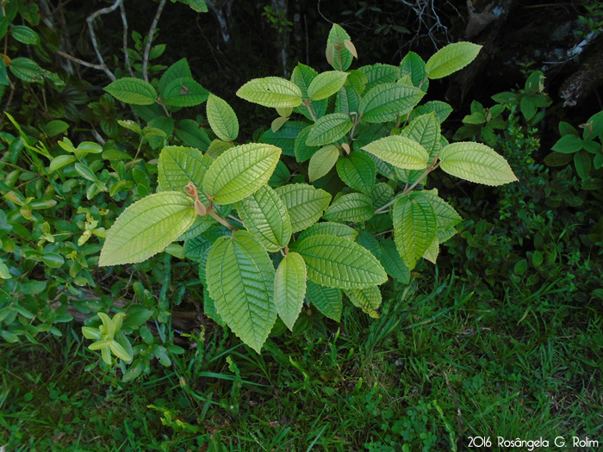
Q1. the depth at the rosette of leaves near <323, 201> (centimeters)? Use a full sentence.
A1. The rosette of leaves near <323, 201> is at a depth of 65.3 cm.

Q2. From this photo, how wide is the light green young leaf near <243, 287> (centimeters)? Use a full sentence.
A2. To grasp the light green young leaf near <243, 287>, the gripper must open about 7.1 cm.

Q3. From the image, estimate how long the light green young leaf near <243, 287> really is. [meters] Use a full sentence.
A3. From one end to the other, the light green young leaf near <243, 287> is roughly 0.127 m.

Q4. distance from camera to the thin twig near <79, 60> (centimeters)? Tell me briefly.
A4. The thin twig near <79, 60> sits 92.0 cm from the camera.

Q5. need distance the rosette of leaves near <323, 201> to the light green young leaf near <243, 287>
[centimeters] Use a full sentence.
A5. The actual distance between the rosette of leaves near <323, 201> and the light green young leaf near <243, 287> is close to 17.3 cm.

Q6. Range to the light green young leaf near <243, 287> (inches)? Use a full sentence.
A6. The light green young leaf near <243, 287> sits 21.3 in from the camera.

